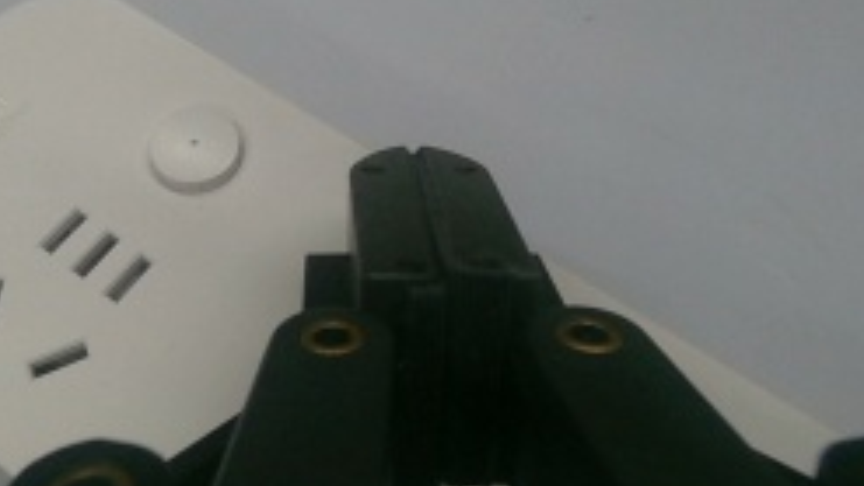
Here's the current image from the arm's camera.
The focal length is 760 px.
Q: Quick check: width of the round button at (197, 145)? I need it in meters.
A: 0.015
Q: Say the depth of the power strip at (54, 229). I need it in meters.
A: 0.112
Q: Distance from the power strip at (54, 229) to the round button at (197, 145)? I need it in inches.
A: 1.0
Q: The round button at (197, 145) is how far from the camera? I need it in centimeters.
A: 11.9
